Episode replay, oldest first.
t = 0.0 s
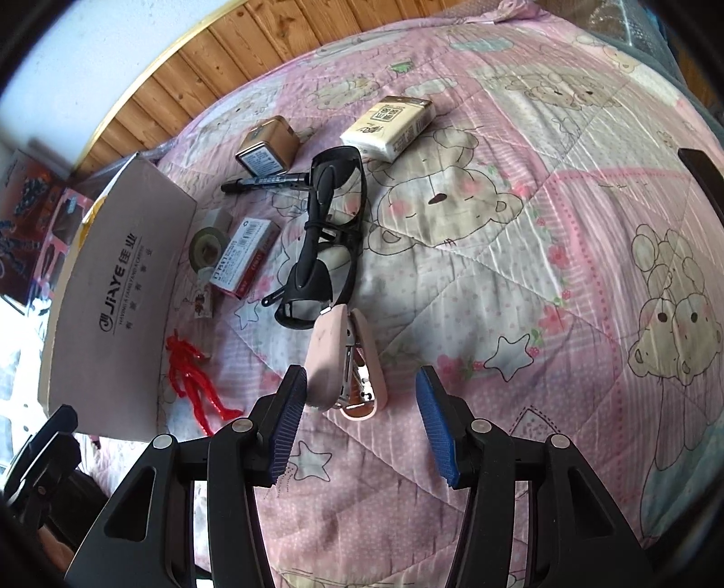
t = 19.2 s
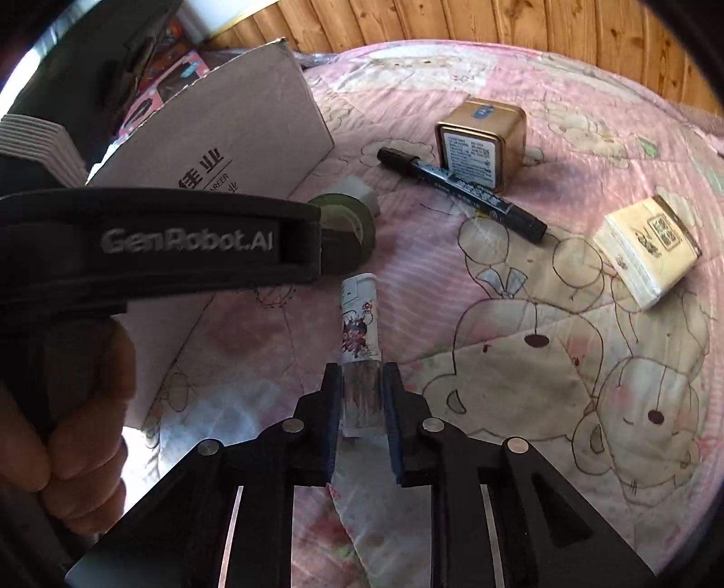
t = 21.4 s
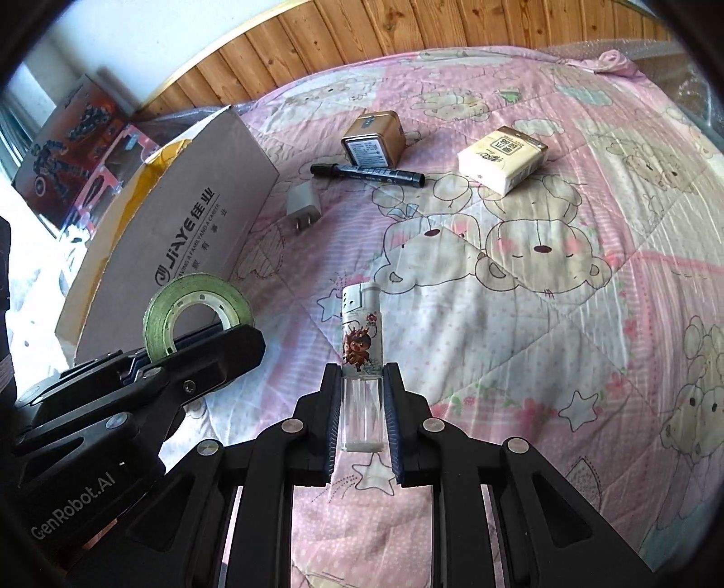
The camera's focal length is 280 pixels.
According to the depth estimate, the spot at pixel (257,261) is 266 mm from the camera.
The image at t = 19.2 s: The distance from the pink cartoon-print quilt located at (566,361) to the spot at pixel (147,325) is 239 mm.
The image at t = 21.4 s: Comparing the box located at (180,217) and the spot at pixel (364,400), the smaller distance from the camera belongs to the spot at pixel (364,400).
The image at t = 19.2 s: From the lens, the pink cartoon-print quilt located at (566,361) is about 100 mm away.
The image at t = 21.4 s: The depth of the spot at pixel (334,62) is 459 mm.
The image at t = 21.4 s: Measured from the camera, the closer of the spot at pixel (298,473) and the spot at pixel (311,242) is the spot at pixel (298,473).
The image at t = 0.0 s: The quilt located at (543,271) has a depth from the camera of 139 mm.
